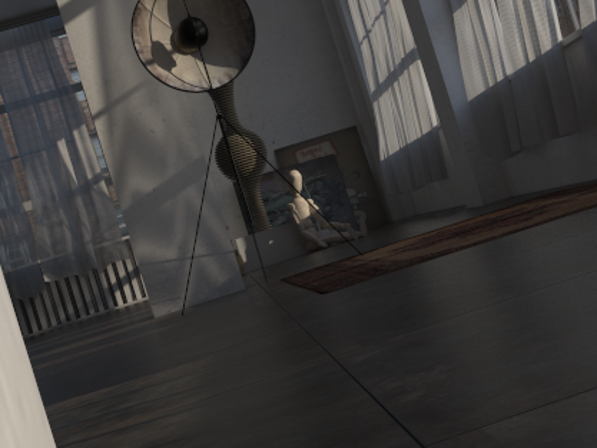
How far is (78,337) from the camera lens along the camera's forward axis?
909 centimetres

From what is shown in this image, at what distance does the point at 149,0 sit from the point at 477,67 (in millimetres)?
2912

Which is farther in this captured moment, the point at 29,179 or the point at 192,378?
the point at 29,179

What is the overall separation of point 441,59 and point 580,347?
346 inches

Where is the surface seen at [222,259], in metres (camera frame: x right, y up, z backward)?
(-0.47, -0.22, -7.96)

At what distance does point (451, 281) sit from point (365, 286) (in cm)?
95

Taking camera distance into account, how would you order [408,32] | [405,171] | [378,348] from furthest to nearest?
[405,171] > [408,32] > [378,348]

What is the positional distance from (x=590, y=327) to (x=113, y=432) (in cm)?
94

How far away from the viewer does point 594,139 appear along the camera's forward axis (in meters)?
7.53

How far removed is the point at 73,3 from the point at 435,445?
7.07 meters

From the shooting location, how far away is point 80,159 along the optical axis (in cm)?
1646

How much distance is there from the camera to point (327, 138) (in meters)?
17.0

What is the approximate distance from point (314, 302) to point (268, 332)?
2.40 feet

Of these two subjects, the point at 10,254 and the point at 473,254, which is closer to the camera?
the point at 473,254

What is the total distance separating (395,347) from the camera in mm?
2182

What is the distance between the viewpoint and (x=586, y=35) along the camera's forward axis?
638cm

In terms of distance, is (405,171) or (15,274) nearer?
(405,171)

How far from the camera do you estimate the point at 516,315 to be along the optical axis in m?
2.08

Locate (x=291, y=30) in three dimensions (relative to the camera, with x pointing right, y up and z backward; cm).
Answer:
(-10, 259, -1697)

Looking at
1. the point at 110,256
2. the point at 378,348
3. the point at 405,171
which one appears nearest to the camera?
the point at 378,348

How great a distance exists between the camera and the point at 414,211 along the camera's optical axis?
52.6 feet

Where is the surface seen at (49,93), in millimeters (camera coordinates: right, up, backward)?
(-3212, 1688, -16577)

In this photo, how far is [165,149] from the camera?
7.96 meters
